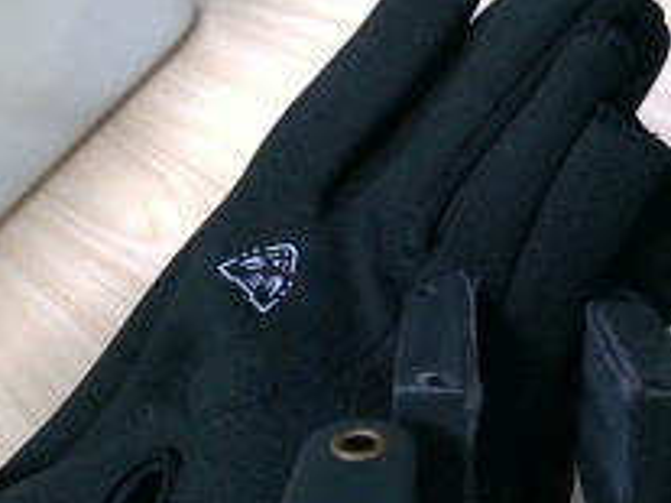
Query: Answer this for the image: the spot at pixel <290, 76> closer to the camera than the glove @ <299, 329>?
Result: no
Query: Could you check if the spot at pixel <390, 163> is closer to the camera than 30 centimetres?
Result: yes
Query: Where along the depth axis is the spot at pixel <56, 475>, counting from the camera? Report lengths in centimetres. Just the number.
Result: 11.8
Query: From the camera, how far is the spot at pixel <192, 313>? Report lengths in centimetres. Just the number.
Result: 12.1
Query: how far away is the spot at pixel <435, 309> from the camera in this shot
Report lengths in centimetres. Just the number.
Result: 8.9
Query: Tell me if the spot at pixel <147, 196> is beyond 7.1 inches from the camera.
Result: yes
